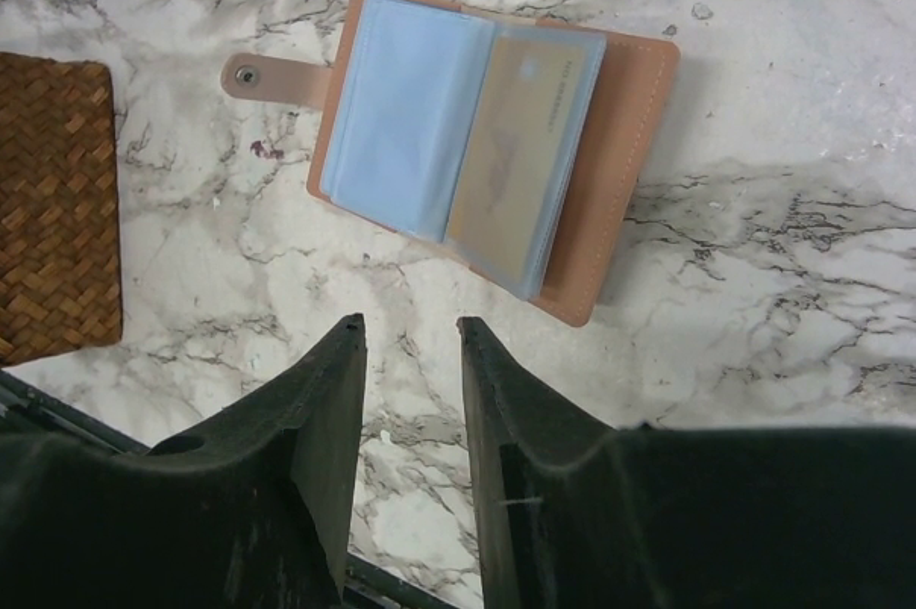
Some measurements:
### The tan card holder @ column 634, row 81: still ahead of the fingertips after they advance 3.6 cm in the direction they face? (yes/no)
yes

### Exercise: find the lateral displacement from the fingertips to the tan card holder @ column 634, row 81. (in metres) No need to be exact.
0.07 m right

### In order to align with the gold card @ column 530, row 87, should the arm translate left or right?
right

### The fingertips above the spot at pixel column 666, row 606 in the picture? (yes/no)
yes

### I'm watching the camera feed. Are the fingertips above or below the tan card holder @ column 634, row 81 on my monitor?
below

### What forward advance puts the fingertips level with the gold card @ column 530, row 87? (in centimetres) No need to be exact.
11 cm

